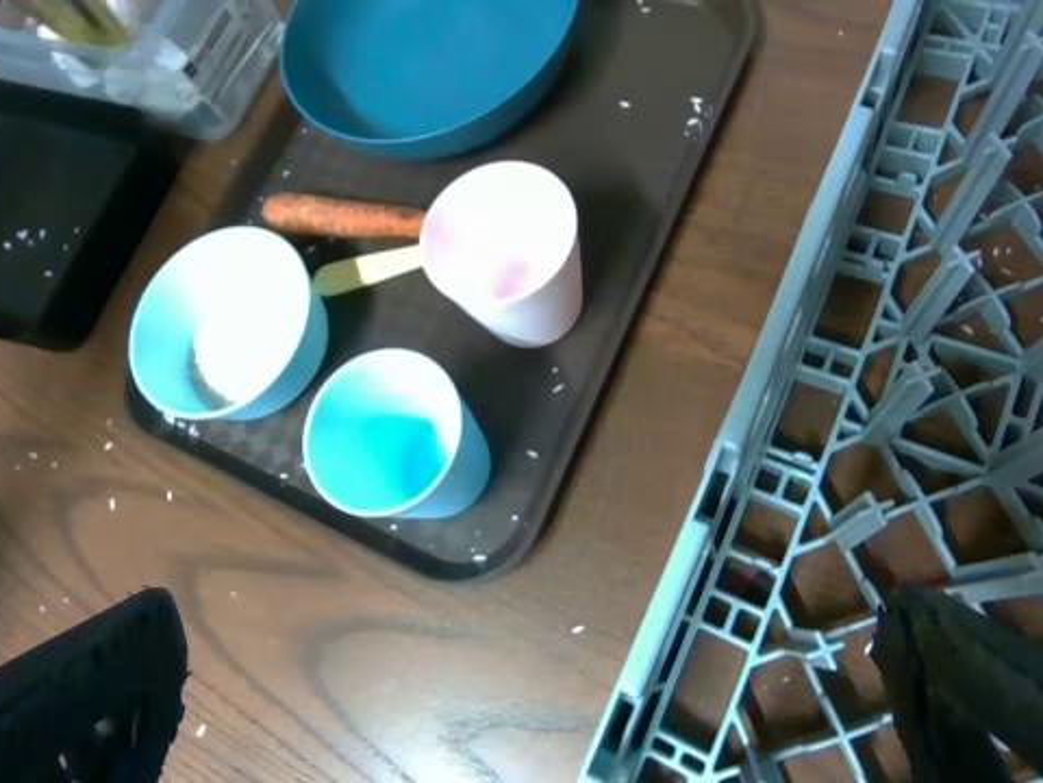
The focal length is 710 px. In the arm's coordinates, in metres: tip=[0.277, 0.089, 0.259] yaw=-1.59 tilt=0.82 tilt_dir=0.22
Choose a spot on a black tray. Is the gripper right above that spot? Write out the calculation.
Black tray: pixel (618, 131)
Spot straight below the gripper: (638, 653)
Error right in the image ≈ -0.005 m
Error up in the image ≈ 0.302 m
Image right, in the arm's axes = (cos(yaw), sin(yaw)) = (cos(-1.59), sin(-1.59)) = (-0.019, -1.000)
Image up, in the arm's axes = (-sin(yaw), cos(yaw)) = (1.000, -0.019)
Move = error right * image right + error up * image up = -0.005 * (-0.019, -1.000) + 0.302 * (1.000, -0.019) = (0.302, -0.001) m
New position = tip + move = (0.277, 0.089) + (0.302, -0.001) = (0.579, 0.088) m
Length of the move = sqrt(0.302^2 + (-0.001)^2) = 0.302 m
Lined up (within 0.02 m)? 0.302 >= 0.02, so no
